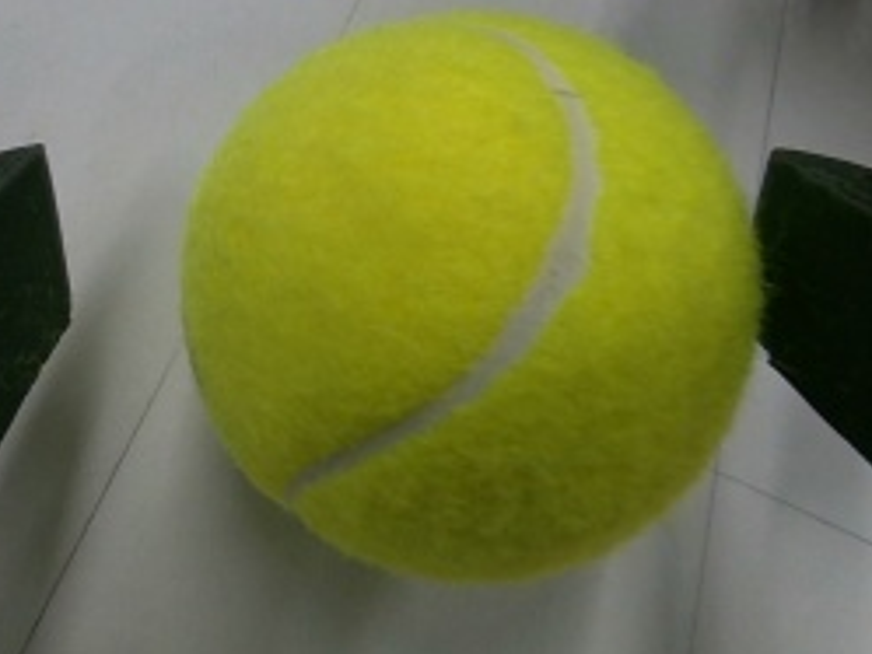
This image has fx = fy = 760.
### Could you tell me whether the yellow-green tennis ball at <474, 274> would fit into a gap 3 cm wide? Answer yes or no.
No.

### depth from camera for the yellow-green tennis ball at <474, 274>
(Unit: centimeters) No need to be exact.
6 cm.

